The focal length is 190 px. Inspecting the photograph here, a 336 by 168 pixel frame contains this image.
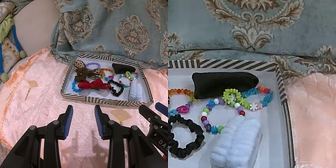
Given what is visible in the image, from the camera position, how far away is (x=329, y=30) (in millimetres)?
382

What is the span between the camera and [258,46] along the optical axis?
15.43 inches

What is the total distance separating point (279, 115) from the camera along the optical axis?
0.971 ft

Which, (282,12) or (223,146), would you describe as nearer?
(223,146)

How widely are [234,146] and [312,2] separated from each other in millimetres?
329

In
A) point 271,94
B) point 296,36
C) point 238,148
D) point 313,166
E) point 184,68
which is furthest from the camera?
point 296,36

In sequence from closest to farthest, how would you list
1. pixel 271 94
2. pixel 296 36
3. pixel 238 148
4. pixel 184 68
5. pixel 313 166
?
pixel 238 148, pixel 313 166, pixel 271 94, pixel 184 68, pixel 296 36

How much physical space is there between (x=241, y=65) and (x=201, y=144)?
0.173 metres

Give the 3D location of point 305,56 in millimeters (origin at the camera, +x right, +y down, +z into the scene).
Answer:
(118, -63, 409)

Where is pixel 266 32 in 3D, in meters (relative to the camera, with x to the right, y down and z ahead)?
(0.035, -0.106, 0.392)

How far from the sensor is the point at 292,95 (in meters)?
0.346

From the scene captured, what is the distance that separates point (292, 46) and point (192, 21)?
209mm

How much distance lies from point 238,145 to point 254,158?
0.105 ft

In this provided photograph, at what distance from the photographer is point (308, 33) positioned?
0.390 metres

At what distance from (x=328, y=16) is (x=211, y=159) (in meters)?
0.359

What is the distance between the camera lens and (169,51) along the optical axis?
38.6cm

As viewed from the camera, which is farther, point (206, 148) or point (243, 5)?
point (243, 5)

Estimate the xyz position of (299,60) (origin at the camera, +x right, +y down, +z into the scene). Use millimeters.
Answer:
(98, -51, 388)

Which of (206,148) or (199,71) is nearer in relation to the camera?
(206,148)

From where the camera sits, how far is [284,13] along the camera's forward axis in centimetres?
38.1

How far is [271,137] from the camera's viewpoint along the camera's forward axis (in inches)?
10.58

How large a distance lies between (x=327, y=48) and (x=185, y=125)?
32.7 cm

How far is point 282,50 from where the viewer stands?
0.399 meters
